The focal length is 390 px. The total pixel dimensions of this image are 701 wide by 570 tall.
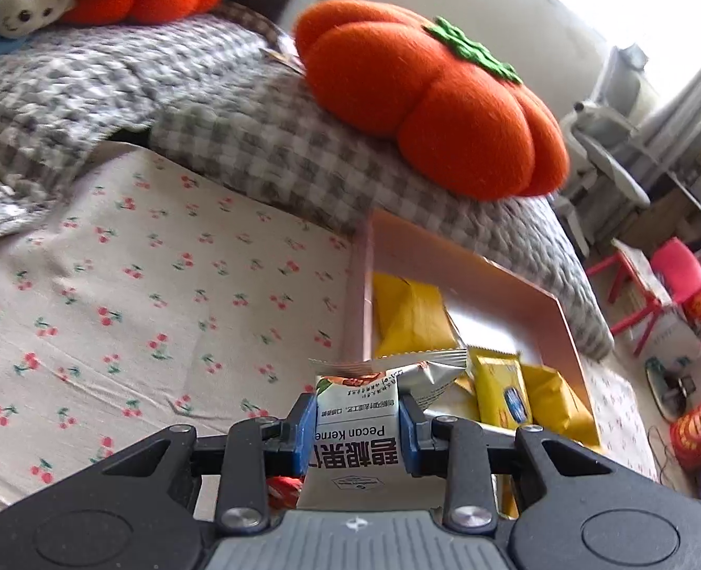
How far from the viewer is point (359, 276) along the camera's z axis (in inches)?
12.10

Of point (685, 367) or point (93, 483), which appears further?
point (685, 367)

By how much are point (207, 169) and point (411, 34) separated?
240 mm

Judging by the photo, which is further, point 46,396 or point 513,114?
point 513,114

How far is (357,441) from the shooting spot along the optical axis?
4.77 inches

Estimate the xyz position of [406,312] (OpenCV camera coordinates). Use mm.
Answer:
(40, 20, 282)

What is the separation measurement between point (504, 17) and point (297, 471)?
7.259ft

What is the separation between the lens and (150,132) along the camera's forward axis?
13.41 inches

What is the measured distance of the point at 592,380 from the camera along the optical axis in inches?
17.00

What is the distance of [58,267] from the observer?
219 mm

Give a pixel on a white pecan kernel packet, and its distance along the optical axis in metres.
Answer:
[358,428], 0.123 metres

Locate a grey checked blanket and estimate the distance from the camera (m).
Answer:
(232, 134), 0.325 m

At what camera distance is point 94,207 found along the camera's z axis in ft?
0.831

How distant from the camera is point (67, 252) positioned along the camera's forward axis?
22.8cm

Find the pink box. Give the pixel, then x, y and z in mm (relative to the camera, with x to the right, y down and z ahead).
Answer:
[468, 276], at (123, -10, 396)

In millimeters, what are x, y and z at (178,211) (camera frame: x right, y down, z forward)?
(-145, -65, 307)

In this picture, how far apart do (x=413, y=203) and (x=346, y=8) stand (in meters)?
0.238

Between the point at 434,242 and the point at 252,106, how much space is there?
221mm

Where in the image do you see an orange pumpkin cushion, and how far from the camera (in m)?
(426, 92), 0.320 m

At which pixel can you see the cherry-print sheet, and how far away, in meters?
[122, 297], 0.237 meters

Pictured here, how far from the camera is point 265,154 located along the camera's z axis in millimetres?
335

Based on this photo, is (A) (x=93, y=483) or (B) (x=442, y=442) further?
(B) (x=442, y=442)
